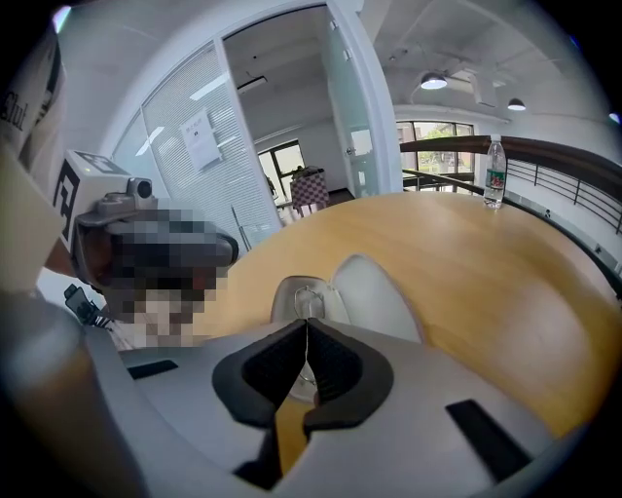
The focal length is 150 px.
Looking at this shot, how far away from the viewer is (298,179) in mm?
2448

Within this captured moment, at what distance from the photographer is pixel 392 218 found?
1.232 ft

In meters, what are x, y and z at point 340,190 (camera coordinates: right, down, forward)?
(0.772, -1.541, 3.678)

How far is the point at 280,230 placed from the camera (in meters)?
0.549

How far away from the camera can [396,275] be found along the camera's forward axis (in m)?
0.213

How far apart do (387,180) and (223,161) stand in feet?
4.235

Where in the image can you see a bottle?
[493,160]

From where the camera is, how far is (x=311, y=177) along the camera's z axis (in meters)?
2.390

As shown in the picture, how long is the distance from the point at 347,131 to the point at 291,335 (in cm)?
194.1

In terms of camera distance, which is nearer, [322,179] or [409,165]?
[322,179]

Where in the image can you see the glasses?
(303, 297)

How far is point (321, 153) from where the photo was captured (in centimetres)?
325.1

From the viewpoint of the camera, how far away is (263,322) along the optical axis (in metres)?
0.208

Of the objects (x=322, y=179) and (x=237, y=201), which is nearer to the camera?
(x=237, y=201)

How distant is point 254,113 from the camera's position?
8.332 ft

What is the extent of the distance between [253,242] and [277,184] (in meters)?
3.046

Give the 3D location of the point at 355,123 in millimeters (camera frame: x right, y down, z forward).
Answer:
(396, -1102, 1023)

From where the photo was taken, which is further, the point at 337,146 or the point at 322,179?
the point at 337,146

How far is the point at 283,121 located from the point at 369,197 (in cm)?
356.4
